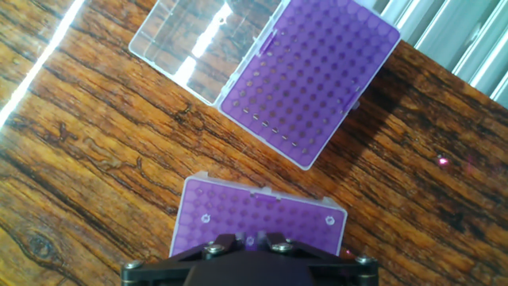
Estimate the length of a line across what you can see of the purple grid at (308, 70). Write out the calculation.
Real size ≈ 7.5 cm
Endpoints: (270, 44), (354, 102)
Size in pixels = √((354 − 270)² + (102 − 44)²) = 102 px
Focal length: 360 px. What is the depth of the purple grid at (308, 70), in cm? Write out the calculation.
Depth = focal length × real size ÷ size in pixels = 360 × 7.5 ÷ 102 = 26.5 cm
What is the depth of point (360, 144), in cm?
30.7
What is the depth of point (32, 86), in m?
0.310
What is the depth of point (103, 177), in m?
0.312
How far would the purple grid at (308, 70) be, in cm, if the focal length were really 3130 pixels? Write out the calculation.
Depth = focal length × real size ÷ size in pixels = 3130 × 7.5 ÷ 102 = 230.1 cm
